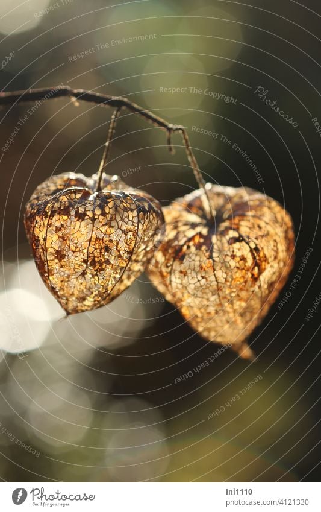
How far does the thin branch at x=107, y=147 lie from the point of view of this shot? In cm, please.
16.9 cm
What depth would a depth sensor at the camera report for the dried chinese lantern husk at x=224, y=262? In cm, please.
16.6 cm
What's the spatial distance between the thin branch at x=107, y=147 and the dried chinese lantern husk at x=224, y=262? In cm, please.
4.7 cm
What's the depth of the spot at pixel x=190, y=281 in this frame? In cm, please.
16.8 cm
